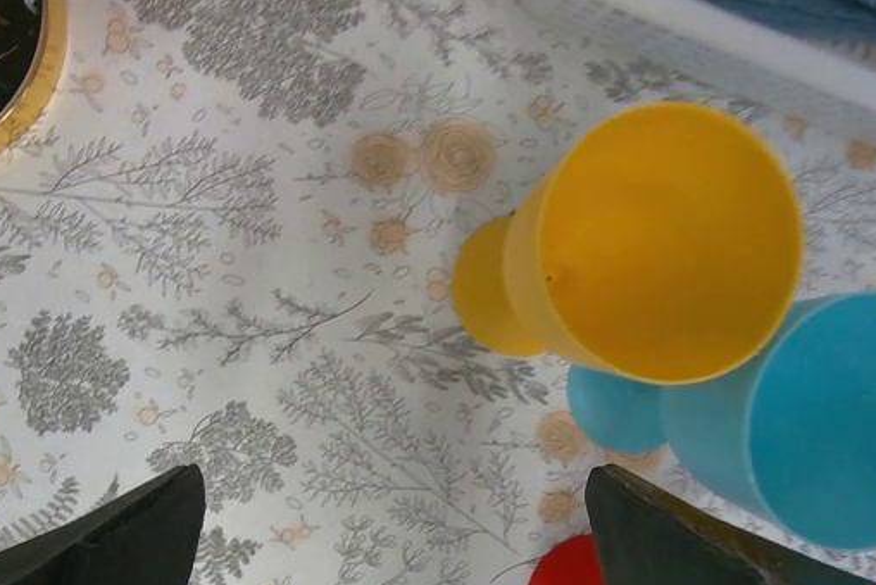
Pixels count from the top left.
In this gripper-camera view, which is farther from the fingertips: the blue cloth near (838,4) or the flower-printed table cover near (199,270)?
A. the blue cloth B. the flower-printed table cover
A
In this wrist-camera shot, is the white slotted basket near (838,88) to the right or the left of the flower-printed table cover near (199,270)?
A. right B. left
A
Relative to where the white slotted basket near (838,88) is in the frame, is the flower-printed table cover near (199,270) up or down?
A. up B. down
B
